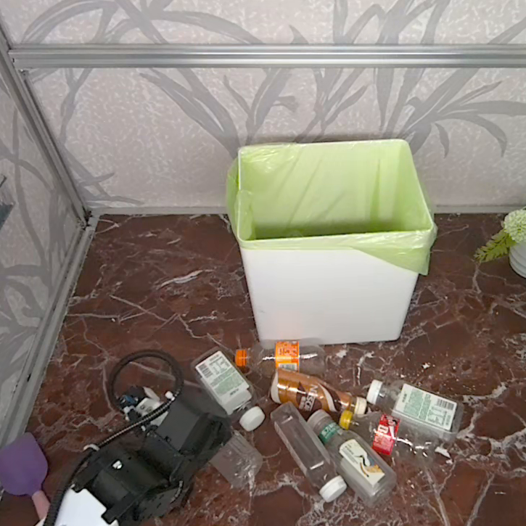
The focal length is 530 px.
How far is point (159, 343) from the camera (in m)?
1.021
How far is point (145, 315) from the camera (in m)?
1.063
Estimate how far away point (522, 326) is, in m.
1.053
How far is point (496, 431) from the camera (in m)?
0.911
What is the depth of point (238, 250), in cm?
78.9
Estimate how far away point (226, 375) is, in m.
0.932
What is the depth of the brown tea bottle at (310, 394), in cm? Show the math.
Actual size ≈ 13.5 cm
Edge pixels: (272, 381), (347, 408)
Size in the image = √((347 - 272)² + (408 - 381)²) = 80 px
Depth = focal length · actual size / size in the image = 530 · 13.5 / 80 = 89.4 cm
